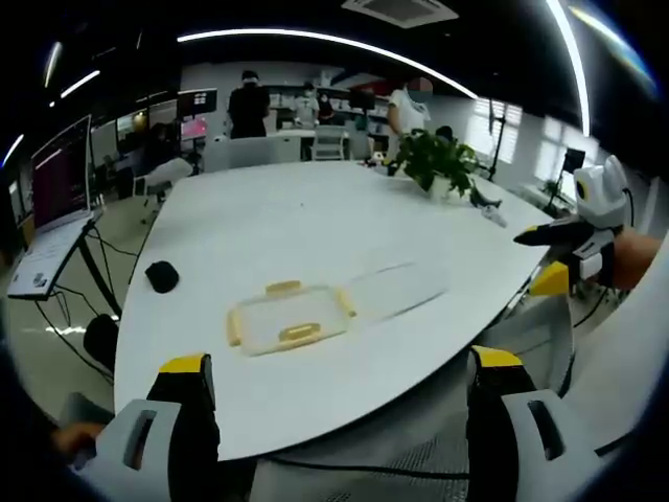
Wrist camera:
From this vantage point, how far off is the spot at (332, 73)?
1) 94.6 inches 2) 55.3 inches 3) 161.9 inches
3
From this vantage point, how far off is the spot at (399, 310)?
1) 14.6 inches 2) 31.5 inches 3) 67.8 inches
1
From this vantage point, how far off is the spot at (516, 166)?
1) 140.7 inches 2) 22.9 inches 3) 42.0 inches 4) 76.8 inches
1
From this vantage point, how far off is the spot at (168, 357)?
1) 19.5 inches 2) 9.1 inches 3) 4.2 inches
2
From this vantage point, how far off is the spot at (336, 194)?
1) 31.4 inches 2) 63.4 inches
1
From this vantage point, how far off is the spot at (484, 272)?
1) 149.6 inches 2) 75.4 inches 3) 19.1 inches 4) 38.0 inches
3
